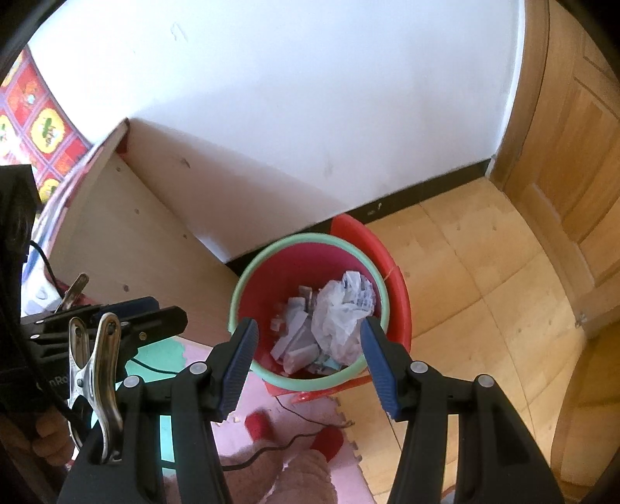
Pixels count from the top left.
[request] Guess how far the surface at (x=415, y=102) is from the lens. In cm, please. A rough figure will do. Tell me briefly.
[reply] About 54 cm.
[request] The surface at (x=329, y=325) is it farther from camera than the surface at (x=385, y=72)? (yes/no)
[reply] no
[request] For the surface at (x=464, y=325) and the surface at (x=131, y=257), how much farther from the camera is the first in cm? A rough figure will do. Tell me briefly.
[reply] Depth difference is 33 cm.
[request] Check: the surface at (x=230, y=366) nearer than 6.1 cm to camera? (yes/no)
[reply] no
